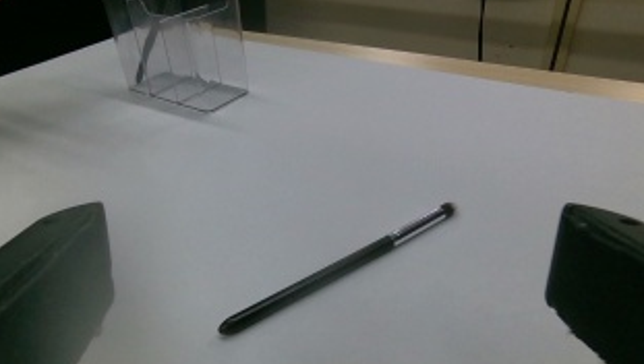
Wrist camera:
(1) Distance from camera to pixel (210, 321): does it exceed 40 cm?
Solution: Nope.
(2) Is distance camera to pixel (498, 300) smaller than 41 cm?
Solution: Yep.
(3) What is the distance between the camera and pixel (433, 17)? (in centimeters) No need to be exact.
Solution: About 152 cm from the camera.
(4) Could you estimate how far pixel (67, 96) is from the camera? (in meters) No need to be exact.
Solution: 0.46 m or so.
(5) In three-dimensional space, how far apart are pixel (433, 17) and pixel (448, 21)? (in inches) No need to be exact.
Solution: Somewhere around 2 in.
